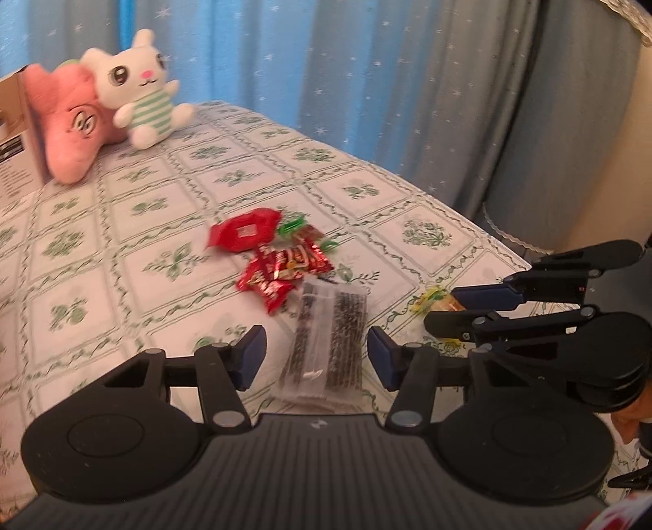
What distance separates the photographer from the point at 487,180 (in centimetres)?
104.3

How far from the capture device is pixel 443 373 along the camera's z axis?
8.6cm

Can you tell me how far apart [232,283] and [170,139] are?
0.312 meters

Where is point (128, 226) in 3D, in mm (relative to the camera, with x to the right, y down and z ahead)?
(-177, -29, 244)

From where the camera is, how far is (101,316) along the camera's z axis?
0.174 metres

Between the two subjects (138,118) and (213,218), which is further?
(138,118)

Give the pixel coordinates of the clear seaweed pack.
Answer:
[323, 338]

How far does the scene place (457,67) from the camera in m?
0.758

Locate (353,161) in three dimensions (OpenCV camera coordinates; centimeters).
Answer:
(4.4, -12.1, 36.7)

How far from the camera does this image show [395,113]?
0.874m

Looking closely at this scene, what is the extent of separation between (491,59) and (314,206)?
2.959 feet

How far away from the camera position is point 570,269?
5.66 inches

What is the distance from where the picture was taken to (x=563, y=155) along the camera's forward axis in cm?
69.8

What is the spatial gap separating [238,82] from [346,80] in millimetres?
266

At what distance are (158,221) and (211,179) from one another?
8.3 centimetres

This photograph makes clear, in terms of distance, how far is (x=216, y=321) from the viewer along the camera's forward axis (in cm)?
18.6

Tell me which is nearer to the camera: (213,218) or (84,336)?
(84,336)

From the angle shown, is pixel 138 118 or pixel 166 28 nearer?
pixel 138 118
